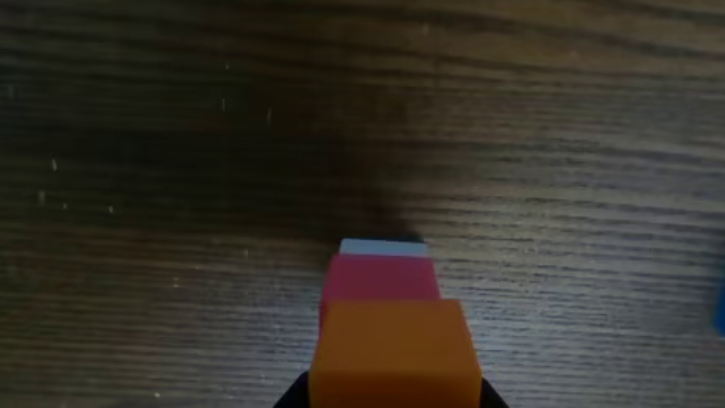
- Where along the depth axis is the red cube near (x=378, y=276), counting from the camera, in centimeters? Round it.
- 12 centimeters
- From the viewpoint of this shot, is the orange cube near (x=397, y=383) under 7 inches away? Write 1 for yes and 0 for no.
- 1
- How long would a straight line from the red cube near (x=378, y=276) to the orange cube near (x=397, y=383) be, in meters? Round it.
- 0.05 meters
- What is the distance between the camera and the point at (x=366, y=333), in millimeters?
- 86 millimeters
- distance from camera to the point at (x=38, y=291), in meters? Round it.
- 0.16 meters
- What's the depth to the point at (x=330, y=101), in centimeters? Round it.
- 14 centimeters
